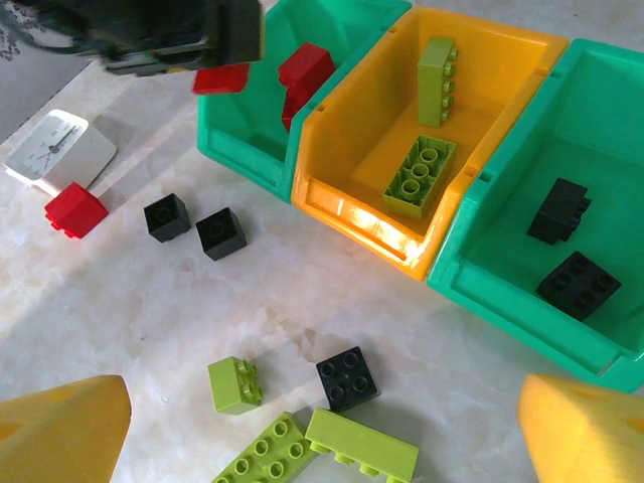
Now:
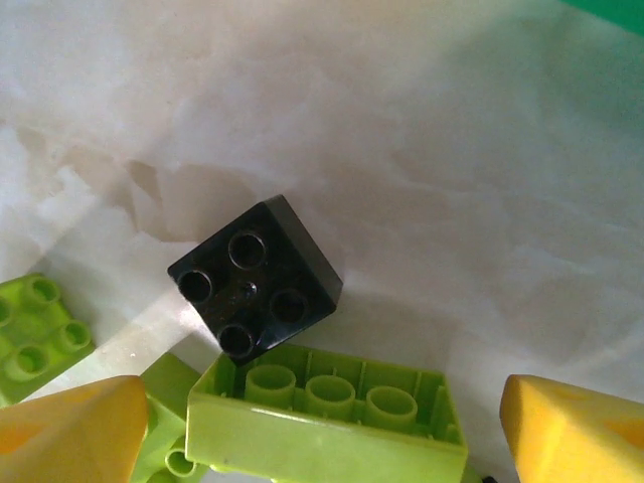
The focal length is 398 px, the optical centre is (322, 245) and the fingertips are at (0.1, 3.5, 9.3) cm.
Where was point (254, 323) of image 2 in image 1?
[345, 388]
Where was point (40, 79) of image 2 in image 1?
[283, 293]
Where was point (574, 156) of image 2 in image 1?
[476, 358]
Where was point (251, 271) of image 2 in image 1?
[349, 367]
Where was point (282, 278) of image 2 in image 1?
[359, 372]
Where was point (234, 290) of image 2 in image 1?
[340, 375]
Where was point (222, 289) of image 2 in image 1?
[336, 374]
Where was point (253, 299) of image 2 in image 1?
[346, 380]
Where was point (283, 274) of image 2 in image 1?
[360, 371]
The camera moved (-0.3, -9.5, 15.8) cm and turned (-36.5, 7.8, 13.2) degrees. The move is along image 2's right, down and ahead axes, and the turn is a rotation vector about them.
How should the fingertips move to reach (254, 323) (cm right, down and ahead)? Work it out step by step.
Same point in image 1: (345, 388)
Lens distortion: small
Corrected for the turn = (345, 388) rotated by (36.5, -7.8, -13.2) degrees = (291, 125)
Parallax in y = 125 - 323 = -198 px
Pixels from centre = 125 - 245 = -120 px
Depth = (focal length * move down - pixels from centre * move ahead) / parallax = (398 * (-9.5) - (-120) * 15.8) / (-198) = (-3781 - (-1896)) / (-198) = -1885 / (-198) = 9.5 cm
Right of the camera = (x - centre x) * depth / focal length = (254 - 322) * 9.5 / 398 = -1.6 cm
Down from the camera = (y - centre y) * depth / focal length = (323 - 245) * 9.5 / 398 = 1.9 cm
Offset = (right, down, depth) - fingertips = (-1.6, 1.9, 9.5) - (0.1, 3.5, 9.3) = (-1.7, -1.6, 0.2) cm
Between the fingers? maybe
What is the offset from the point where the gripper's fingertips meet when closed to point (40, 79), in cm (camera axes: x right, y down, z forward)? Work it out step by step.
Same point in image 1: (283, 293)
Lens distortion: small
Corrected for the turn = (283, 293) rotated by (36.5, -7.8, -13.2) degrees = (198, 36)
Parallax in x = 198 - 40 = 158 px
Pixels from centre = 198 - 322 = -124 px
Depth = (focal length * move right - pixels from centre * move ahead) / parallax = (398 * (-0.3) - (-124) * 15.8) / 158 = (-119.4 - (-1959.2)) / 158 = 1839.8 / 158 = 11.6 cm
Right of the camera = (x - centre x) * depth / focal length = (40 - 322) * 11.6 / 398 = -8.2 cm
Down from the camera = (y - centre y) * depth / focal length = (79 - 245) * 11.6 / 398 = -4.8 cm
Offset = (right, down, depth) - fingertips = (-8.2, -4.8, 11.6) - (0.1, 3.5, 9.3) = (-8.3, -8.3, 2.3) cm
Between the fingers? no
